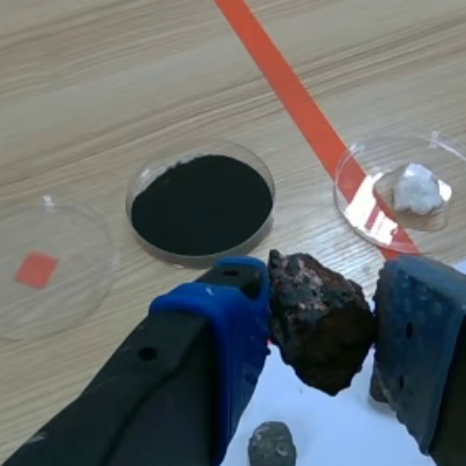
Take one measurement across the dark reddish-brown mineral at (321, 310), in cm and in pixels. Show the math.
True size ≈ 2.9 cm
Opposite edges: (320, 262), (324, 392)
Size in the image = √((324 - 320)² + (392 - 262)²) = 130 px
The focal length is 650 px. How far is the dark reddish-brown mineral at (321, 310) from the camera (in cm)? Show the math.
Distance from the camera = focal length × true size / size in the image = 650 × 2.9 / 130 = 14.5 cm
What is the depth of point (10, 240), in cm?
38.4
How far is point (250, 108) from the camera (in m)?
0.436
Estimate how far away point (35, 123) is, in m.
0.433
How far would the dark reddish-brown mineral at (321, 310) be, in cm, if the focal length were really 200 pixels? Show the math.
Distance from the camera = focal length × true size / size in the image = 200 × 2.9 / 130 = 4.5 cm
